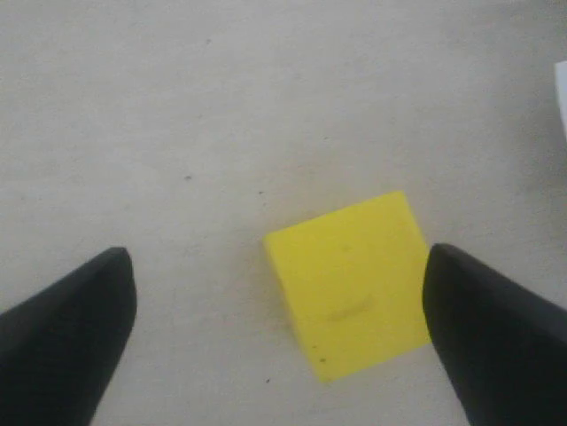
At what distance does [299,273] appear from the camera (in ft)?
0.541

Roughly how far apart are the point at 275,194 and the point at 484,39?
0.519 ft

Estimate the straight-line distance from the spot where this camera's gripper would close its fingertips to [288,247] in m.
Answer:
0.046

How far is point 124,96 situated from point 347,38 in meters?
0.132

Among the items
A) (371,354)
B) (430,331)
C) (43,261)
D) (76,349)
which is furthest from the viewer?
(43,261)

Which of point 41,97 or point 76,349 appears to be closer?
point 76,349

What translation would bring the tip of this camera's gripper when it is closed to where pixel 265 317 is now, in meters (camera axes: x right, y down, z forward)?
(-0.006, 0.035, 0.099)

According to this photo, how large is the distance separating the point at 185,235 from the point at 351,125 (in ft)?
0.362

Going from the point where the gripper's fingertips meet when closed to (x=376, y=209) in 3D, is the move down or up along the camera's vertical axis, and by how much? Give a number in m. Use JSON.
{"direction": "up", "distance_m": 0.022}

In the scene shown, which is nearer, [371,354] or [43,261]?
[371,354]

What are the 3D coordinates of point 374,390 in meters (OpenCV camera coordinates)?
(0.049, 0.100, 0.219)

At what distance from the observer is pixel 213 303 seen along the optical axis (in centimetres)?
21.9

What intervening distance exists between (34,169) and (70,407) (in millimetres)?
168

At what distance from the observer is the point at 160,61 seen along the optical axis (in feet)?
0.787

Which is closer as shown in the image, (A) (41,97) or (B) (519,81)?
(A) (41,97)

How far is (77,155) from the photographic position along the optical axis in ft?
0.744

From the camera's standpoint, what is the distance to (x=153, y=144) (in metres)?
0.231

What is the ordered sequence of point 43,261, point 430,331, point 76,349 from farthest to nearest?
point 43,261 > point 430,331 > point 76,349

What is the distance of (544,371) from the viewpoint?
2.81 inches

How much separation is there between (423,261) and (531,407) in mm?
97

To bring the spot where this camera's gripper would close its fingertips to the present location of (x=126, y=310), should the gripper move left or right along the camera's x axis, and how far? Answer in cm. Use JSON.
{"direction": "left", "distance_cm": 4.1}

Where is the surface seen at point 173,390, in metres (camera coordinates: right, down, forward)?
(-0.051, 0.097, 0.211)

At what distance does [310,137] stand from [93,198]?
0.395ft

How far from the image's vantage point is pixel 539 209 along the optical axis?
242 mm

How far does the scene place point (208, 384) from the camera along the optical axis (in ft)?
0.699

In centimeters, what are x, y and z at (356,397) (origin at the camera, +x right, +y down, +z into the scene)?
(4.0, 10.3, 21.8)

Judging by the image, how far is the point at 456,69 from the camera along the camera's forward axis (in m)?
0.254
